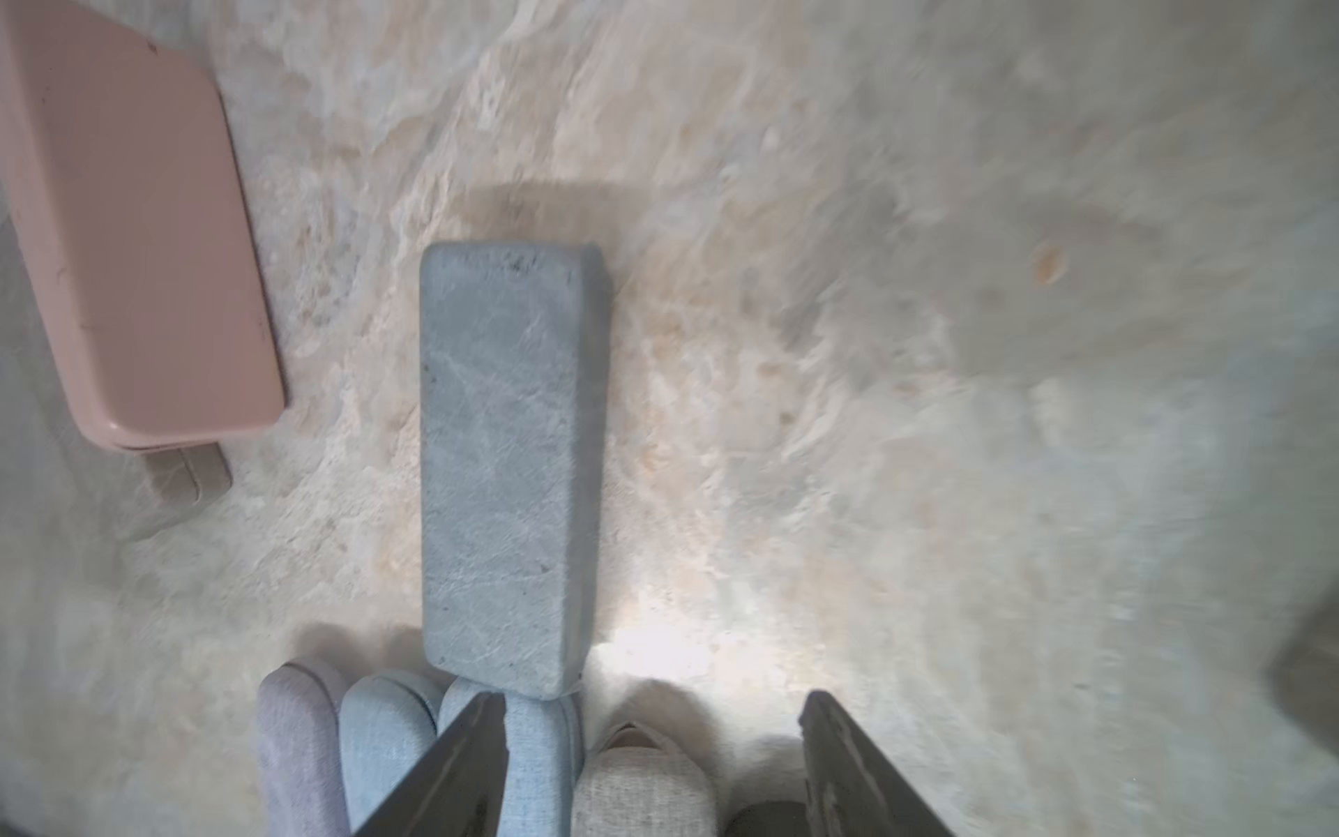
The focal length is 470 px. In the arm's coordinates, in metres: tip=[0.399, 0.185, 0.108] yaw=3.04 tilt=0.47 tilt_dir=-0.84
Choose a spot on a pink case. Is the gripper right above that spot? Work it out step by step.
Pink case: at (118, 169)
Going straight down, the gripper lands at: (742, 536)
Offset right in the image ~ -0.254 m
Offset up in the image ~ 0.138 m
Image right, in the arm's axes = (cos(yaw), sin(yaw)) = (cos(3.04), sin(3.04)) = (-0.995, 0.101)
Image up, in the arm's axes = (-sin(yaw), cos(yaw)) = (-0.101, -0.995)
Move = offset right * image right + offset up * image up = -0.254 * (-0.995, 0.101) + 0.138 * (-0.101, -0.995) = (0.239, -0.163) m
Target = tip + move = (0.399, 0.185) + (0.239, -0.163) = (0.638, 0.022) m
Length of the move = sqrt(0.239**2 + (-0.163)**2) = 0.289 m
Lined up (within 0.02 m)? 0.289 >= 0.02, so no
